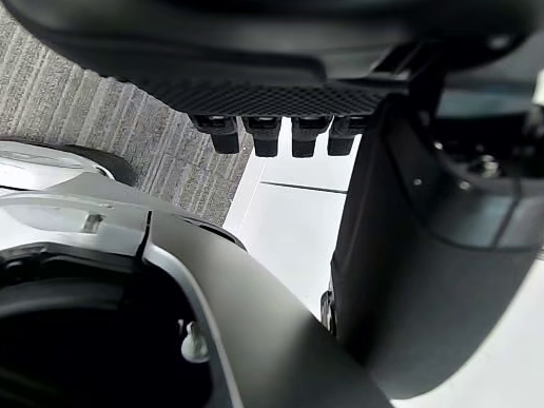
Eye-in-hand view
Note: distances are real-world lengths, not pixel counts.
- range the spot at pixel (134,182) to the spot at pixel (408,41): 591mm
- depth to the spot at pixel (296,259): 384mm
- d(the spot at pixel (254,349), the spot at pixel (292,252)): 344mm
